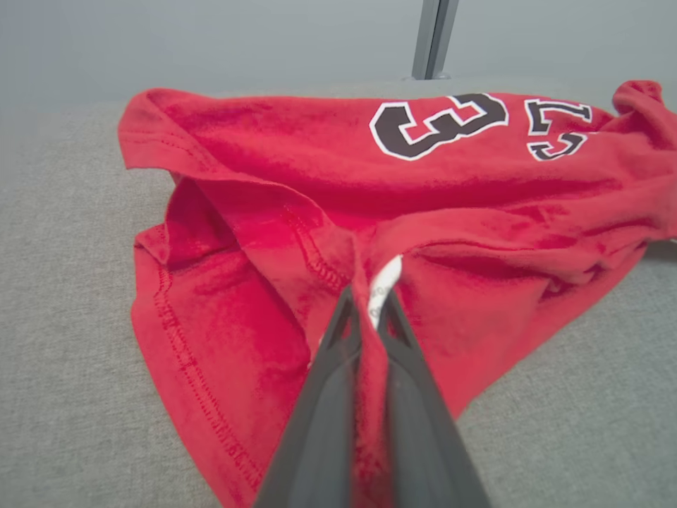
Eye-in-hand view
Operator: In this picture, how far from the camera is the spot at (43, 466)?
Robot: 136 millimetres
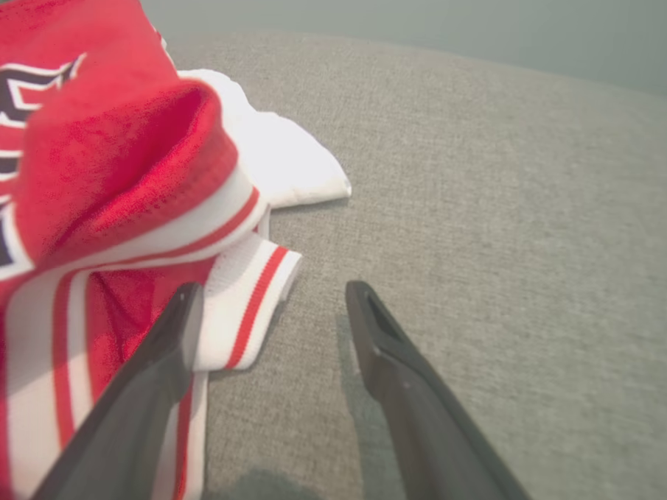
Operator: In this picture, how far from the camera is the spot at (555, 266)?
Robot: 133 millimetres
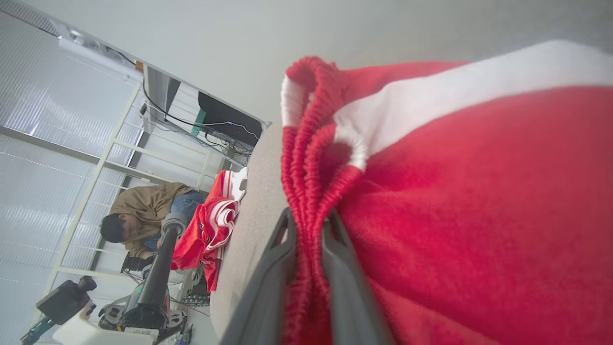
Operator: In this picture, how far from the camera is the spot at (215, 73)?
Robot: 865 millimetres
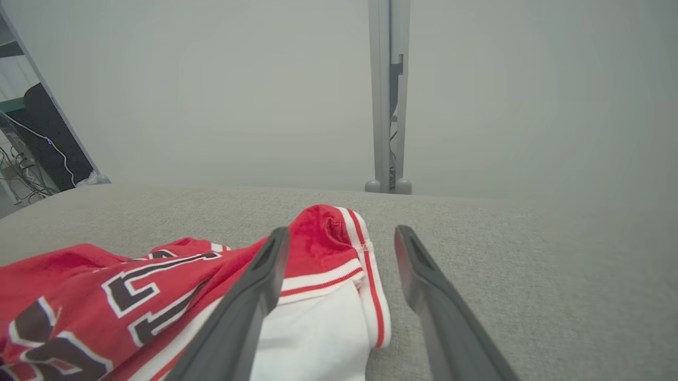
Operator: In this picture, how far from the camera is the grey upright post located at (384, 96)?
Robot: 545 millimetres
